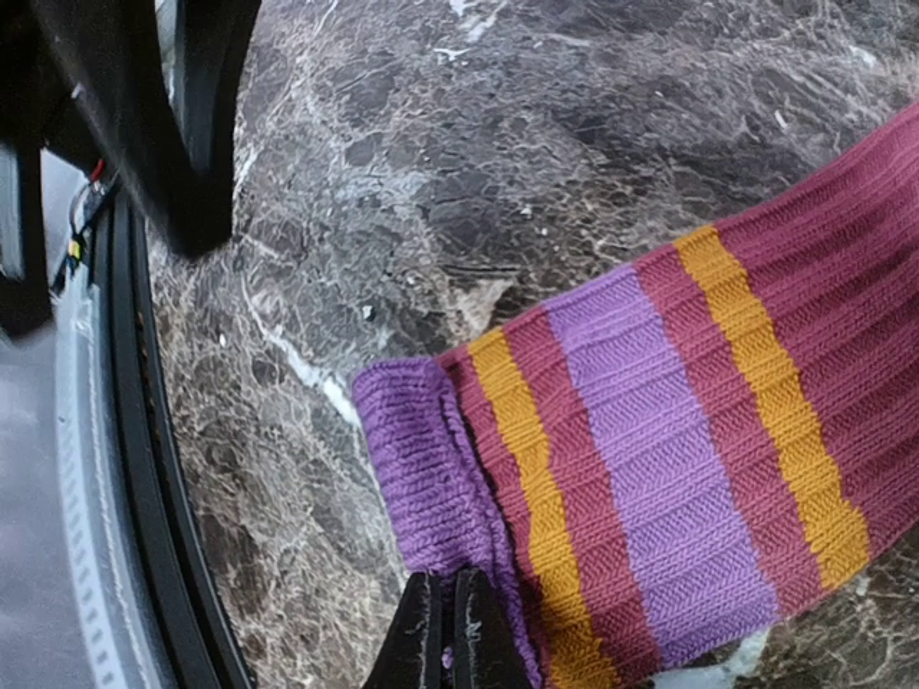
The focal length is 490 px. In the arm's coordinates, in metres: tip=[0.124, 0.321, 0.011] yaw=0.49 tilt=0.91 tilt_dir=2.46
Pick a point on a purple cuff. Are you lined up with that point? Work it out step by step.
Purple cuff: at (448, 524)
Spot straight below the gripper: (447, 594)
Error right in the image ≈ 0.004 m
Error up in the image ≈ 0.015 m
Image right, in the arm's axes = (cos(yaw), sin(yaw)) = (cos(0.49), sin(0.49)) = (0.882, 0.471)
Image up, in the arm's axes = (-sin(yaw), cos(yaw)) = (-0.471, 0.882)
Move = error right × image right + error up × image up = 0.004 × (0.882, 0.471) + 0.015 × (-0.471, 0.882) = (-0.004, 0.015) m
New position = tip + move = (0.124, 0.321) + (-0.004, 0.015) = (0.120, 0.336) m
Length of the move = √((-0.004)² + 0.015²) = 0.016 m
Lined up (within 0.02 m)? 0.016 < 0.02, so yes
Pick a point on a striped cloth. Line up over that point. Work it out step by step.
Striped cloth: at (668, 458)
Spot straight below the gripper: (447, 594)
Error right in the image ≈ 0.046 m
Error up in the image ≈ 0.025 m
Image right, in the arm's axes = (cos(yaw), sin(yaw)) = (cos(0.49), sin(0.49)) = (0.882, 0.471)
Image up, in the arm's axes = (-sin(yaw), cos(yaw)) = (-0.471, 0.882)
Move = error right × image right + error up × image up = 0.046 × (0.882, 0.471) + 0.025 × (-0.471, 0.882) = (0.029, 0.044) m
New position = tip + move = (0.124, 0.321) + (0.029, 0.044) = (0.153, 0.365) m
Length of the move = √(0.029² + 0.044²) = 0.053 m
Lined up to begin with (within 0.02 m)? 0.053 ≥ 0.02, so no
